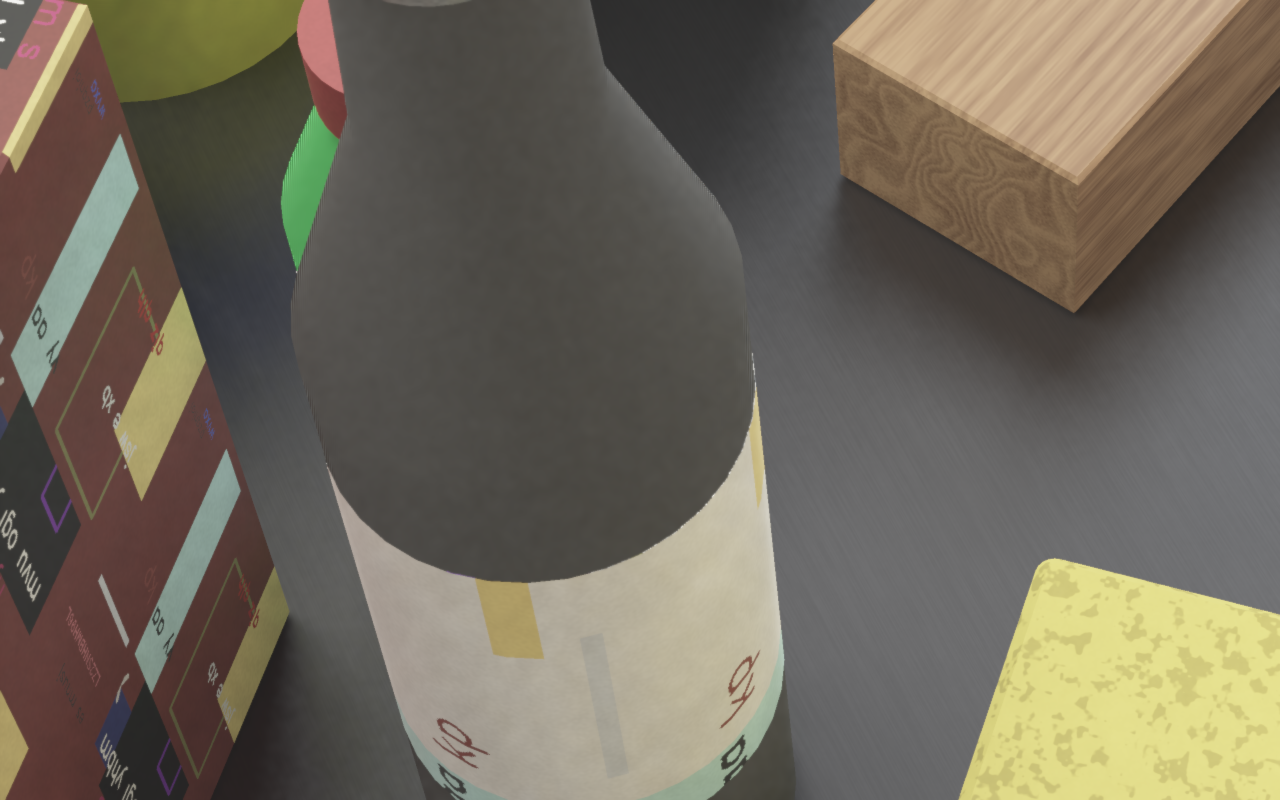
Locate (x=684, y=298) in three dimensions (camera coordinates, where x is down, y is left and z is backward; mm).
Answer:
(-13, -6, -437)

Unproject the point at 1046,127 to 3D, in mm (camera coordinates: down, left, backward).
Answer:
(-46, -69, -588)

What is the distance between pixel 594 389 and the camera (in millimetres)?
432

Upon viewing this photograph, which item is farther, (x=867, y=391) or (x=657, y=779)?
(x=867, y=391)

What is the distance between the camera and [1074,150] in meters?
0.585

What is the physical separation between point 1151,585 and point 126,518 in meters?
0.157

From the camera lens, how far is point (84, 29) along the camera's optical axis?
18.15 inches

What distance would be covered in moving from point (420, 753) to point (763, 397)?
0.113 m

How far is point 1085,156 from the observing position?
22.98 inches

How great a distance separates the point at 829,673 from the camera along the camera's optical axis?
577 mm

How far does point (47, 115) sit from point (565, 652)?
0.100 meters

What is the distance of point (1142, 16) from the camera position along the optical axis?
1.967 feet

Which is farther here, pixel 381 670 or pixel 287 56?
pixel 287 56

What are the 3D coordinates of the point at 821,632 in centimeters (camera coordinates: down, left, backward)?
(3.9, -3.0, -58.1)

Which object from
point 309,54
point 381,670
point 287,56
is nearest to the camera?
point 309,54

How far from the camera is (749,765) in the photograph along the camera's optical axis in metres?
0.526

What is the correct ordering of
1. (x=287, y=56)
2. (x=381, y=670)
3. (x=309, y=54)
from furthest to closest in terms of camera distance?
1. (x=287, y=56)
2. (x=381, y=670)
3. (x=309, y=54)

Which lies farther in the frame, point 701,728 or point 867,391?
point 867,391

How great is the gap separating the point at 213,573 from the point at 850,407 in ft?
0.396

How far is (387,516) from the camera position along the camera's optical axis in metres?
0.455

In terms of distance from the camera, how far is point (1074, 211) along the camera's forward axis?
58.8 cm

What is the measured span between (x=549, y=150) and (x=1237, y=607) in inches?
6.77

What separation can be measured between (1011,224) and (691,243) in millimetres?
178
